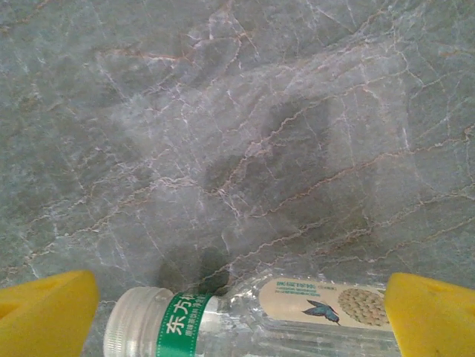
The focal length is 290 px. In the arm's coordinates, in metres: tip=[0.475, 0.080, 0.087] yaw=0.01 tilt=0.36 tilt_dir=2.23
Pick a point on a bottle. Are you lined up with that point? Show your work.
Bottle: pixel (274, 315)
Going straight down, the gripper lands at: (268, 221)
Error right in the picture ≈ 0.009 m
Error up in the picture ≈ -0.026 m
Picture right, in the arm's axes = (cos(yaw), sin(yaw)) = (cos(0.01), sin(0.01)) = (1.000, 0.010)
Picture up, in the arm's axes = (-sin(yaw), cos(yaw)) = (-0.010, 1.000)
Move = error right * picture right + error up * picture up = 0.009 * (1.000, 0.010) + (-0.026) * (-0.010, 1.000) = (0.009, -0.026) m
Target = tip + move = (0.475, 0.080) + (0.009, -0.026) = (0.484, 0.054) m
Length of the move = sqrt(0.009^2 + (-0.026)^2) = 0.028 m
Lined up (within 0.02 m)? 0.028 >= 0.02, so no
